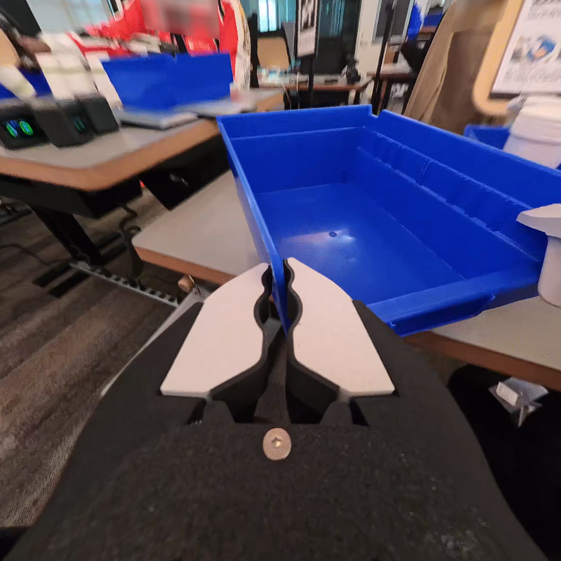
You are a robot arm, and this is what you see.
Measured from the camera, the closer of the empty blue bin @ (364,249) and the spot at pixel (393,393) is the spot at pixel (393,393).
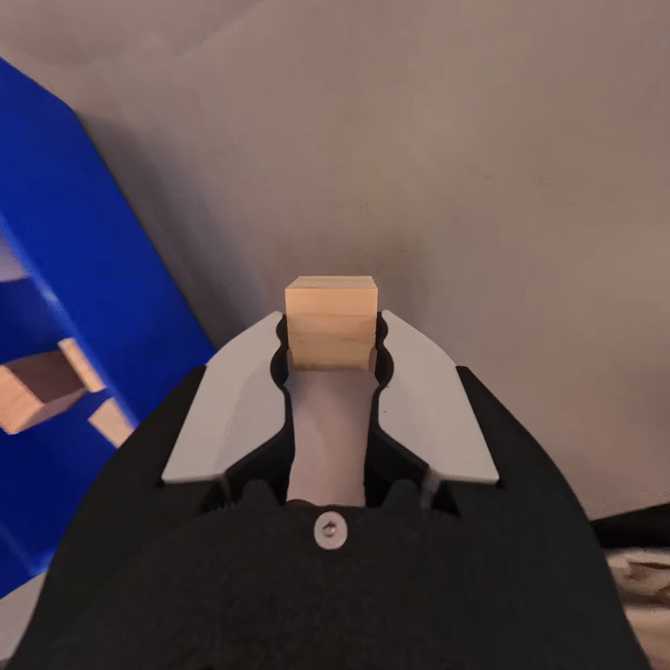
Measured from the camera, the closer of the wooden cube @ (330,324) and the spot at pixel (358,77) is the wooden cube @ (330,324).
